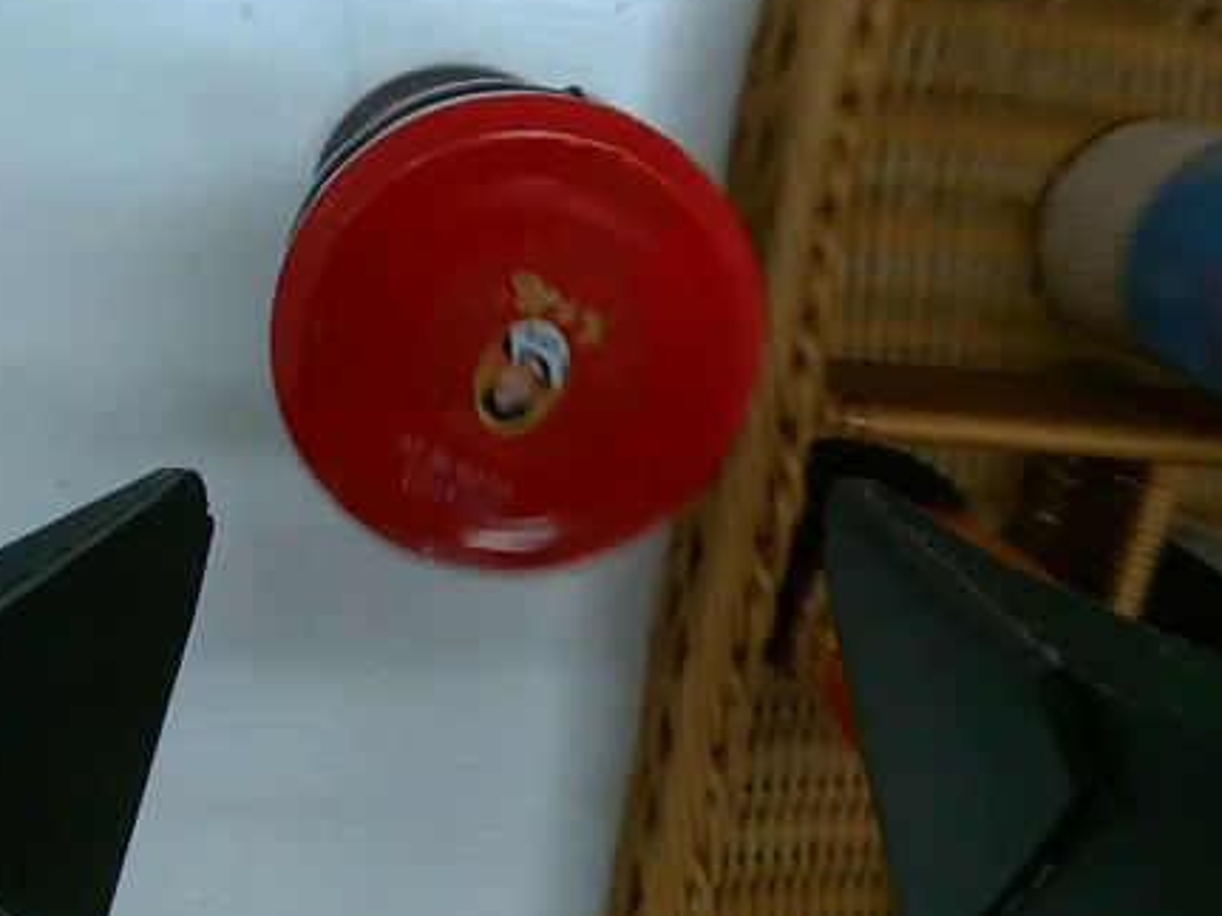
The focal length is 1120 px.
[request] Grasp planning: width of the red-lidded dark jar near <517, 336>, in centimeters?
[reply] Around 6cm, I'd say.
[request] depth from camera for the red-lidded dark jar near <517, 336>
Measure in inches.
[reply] I'd say 6in.
